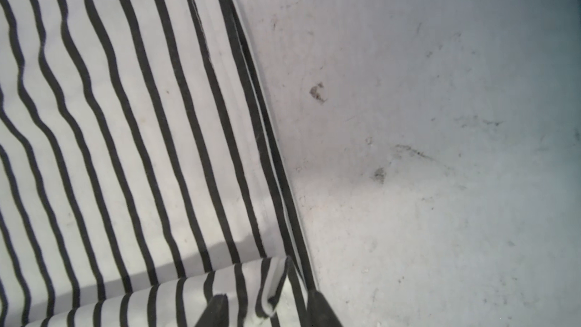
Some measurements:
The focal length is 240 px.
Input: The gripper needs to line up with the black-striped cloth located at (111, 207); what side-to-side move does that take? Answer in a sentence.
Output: The left/right gap between the gripper fingers and the black-striped cloth located at (111, 207) measures 96 mm to the left.
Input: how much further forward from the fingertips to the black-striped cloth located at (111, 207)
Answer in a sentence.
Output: Counting only the direction the gripper points, the black-striped cloth located at (111, 207) is ahead of the jaw tips by 64 mm.
